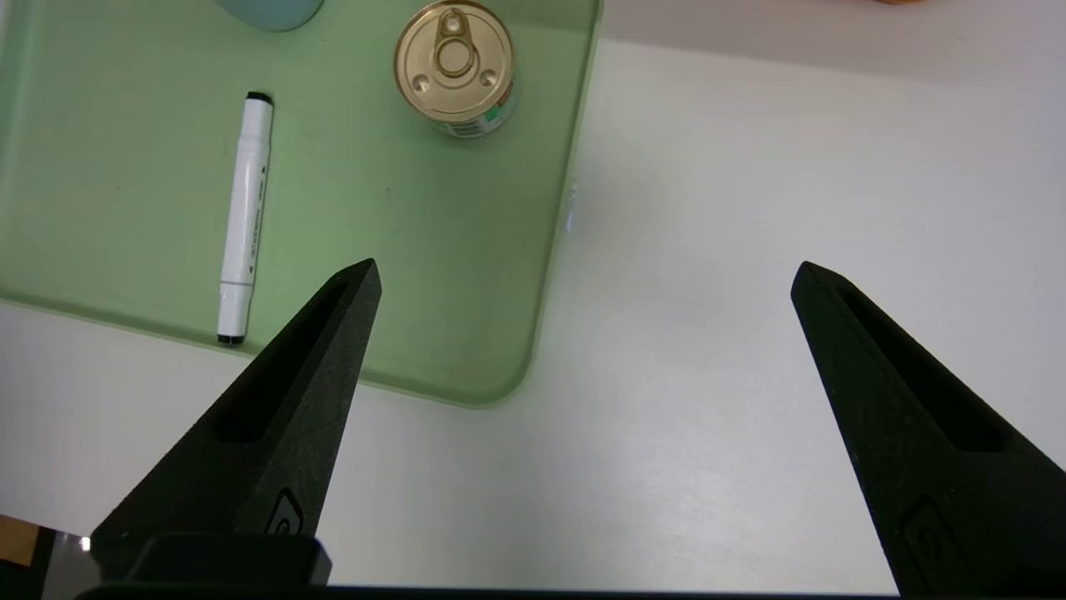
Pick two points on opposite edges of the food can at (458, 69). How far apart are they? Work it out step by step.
Actual span: about 6.6 cm
Edge pixels: (394, 69), (515, 69)
Span in the image = 515 - 394 = 121 px
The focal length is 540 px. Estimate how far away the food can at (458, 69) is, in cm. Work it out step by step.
Depth = focal length * actual span / span in the image = 540 * 6.6 / 121 = 29.5 cm
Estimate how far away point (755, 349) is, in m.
0.303
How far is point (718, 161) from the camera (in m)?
0.308
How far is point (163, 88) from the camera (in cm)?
34.8
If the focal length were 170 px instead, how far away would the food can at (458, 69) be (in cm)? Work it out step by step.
Depth = focal length * actual span / span in the image = 170 * 6.6 / 121 = 9.3 cm
